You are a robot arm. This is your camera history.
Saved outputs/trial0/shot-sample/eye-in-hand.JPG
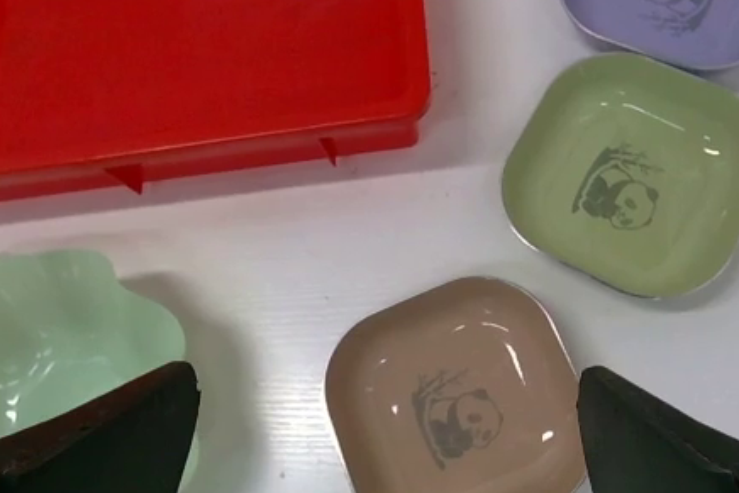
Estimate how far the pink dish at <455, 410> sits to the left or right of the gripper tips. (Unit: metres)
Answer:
Right 0.033 m.
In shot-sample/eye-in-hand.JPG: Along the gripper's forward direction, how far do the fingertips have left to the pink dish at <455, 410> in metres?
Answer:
0.130 m.
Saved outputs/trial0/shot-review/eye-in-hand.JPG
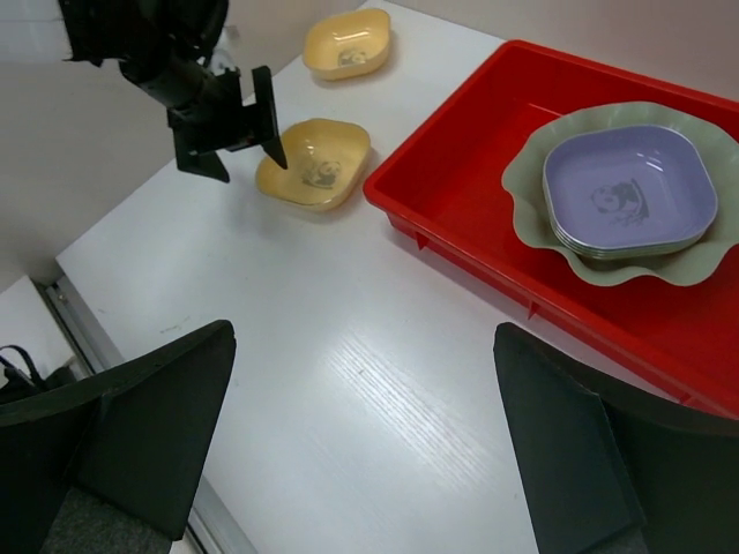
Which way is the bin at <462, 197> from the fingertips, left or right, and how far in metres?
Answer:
Right 0.104 m.
